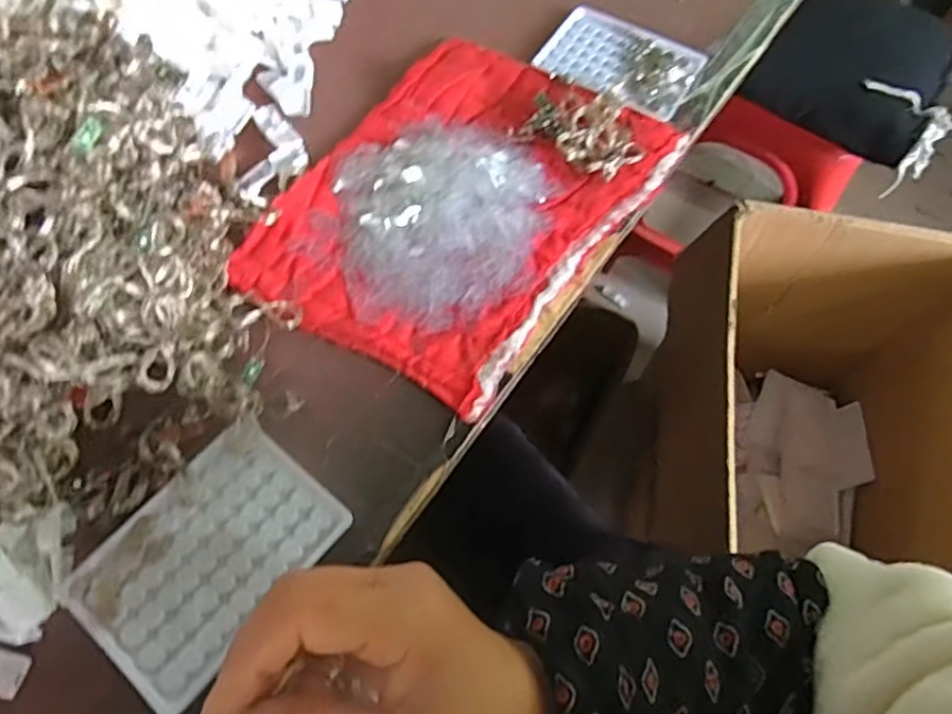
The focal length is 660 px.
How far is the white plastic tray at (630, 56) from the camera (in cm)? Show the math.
Endpoints: (553, 32), (689, 88)
Actual size ≈ 13.1 cm
Size in the image = √((689 − 553)² + (88 − 32)²) = 147 px
Depth = focal length × actual size ÷ size in the image = 660 × 13.1 ÷ 147 = 58.8 cm
